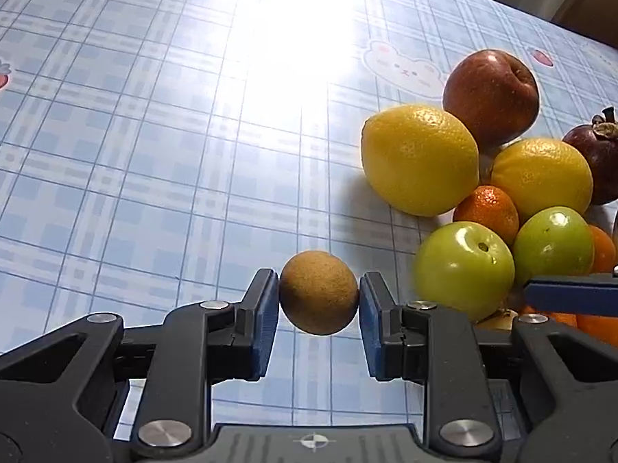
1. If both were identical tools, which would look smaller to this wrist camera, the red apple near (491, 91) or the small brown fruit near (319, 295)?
The red apple.
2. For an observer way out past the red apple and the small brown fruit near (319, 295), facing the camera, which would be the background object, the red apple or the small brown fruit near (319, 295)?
The small brown fruit.
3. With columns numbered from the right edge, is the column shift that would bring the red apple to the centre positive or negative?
Positive.
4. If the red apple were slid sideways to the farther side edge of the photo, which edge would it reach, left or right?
Left.
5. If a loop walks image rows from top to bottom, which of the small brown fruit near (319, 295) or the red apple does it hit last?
The small brown fruit.
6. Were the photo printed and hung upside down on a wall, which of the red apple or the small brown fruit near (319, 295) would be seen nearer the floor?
The red apple.
